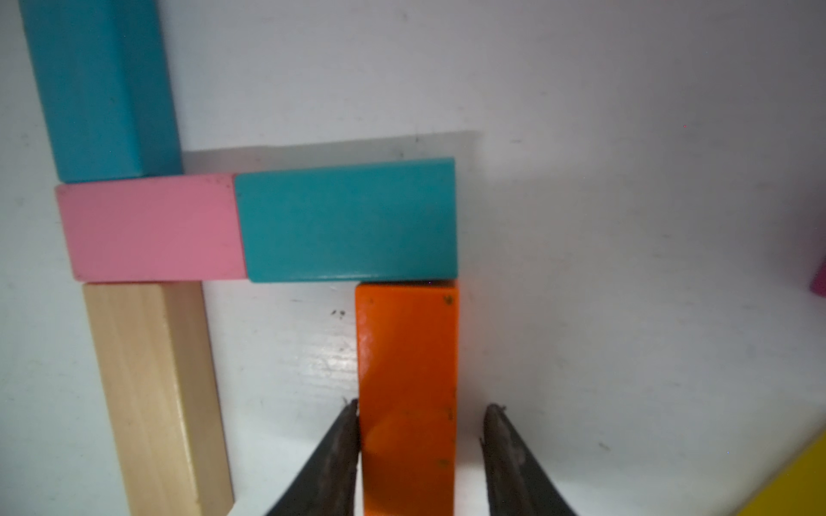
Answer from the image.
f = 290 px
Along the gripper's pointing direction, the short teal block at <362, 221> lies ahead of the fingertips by 0.4 inches.
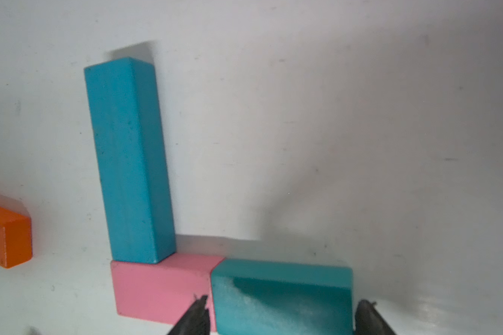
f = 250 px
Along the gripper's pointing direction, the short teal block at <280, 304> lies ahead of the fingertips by 0.3 inches.
